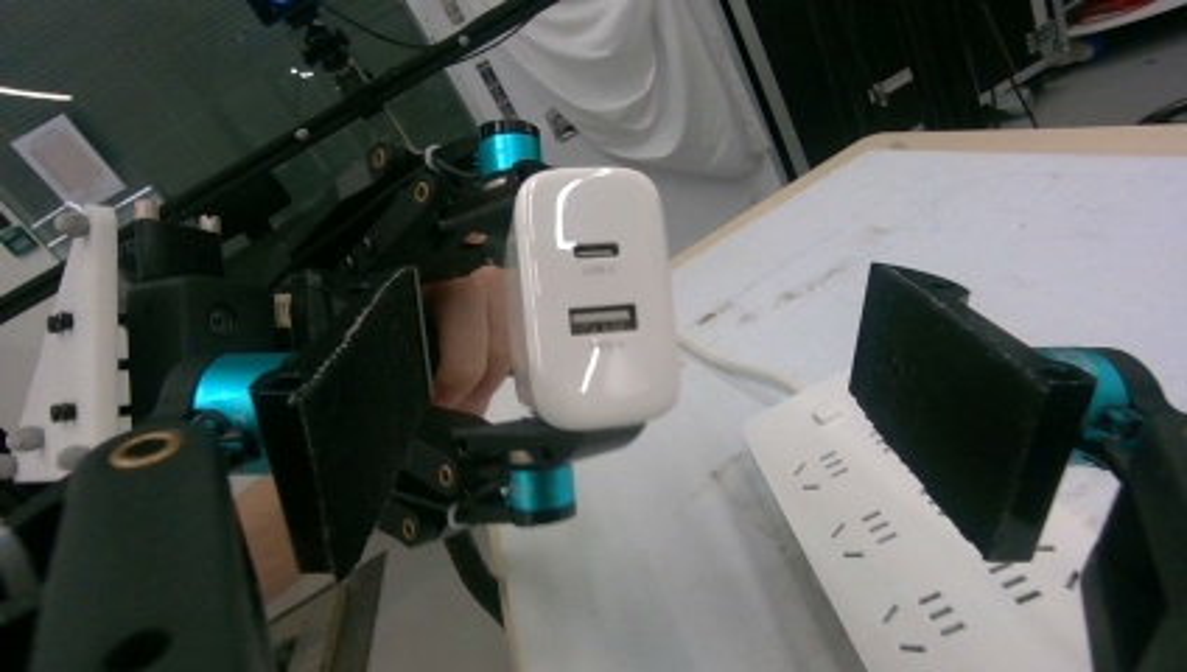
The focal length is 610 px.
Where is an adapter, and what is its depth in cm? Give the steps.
Location: (592, 312)
Opposite edges: (580, 170), (600, 427)
Size in the image = sqrt((600 - 580)^2 + (427 - 170)^2) = 258 px
Real size: about 4.7 cm
Distance = focal length * real size / size in the image = 610 * 4.7 / 258 = 11.1 cm
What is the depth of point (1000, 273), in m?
0.380
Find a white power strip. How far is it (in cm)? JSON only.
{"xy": [942, 609], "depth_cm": 20.2}
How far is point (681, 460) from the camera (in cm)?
38.3
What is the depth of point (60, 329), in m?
0.149
